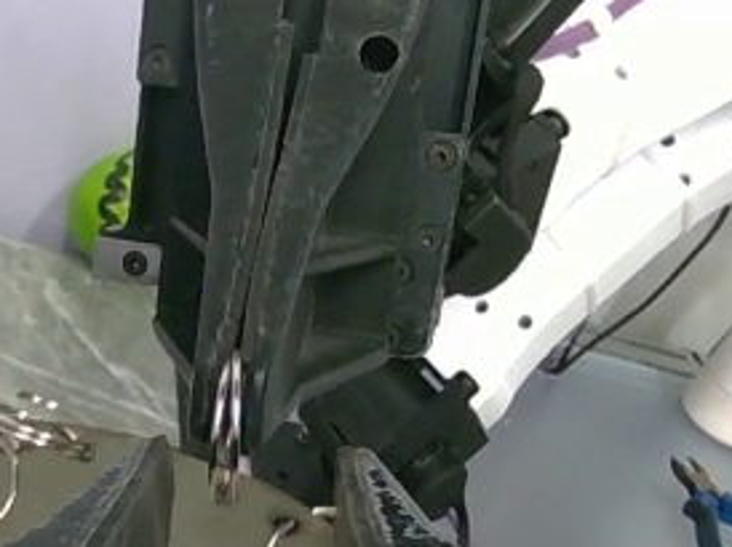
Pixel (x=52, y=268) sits 28in from the camera.
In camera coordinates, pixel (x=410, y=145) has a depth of 9in.
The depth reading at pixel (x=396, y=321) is 9in.
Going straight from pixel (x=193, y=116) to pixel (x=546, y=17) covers 6in.
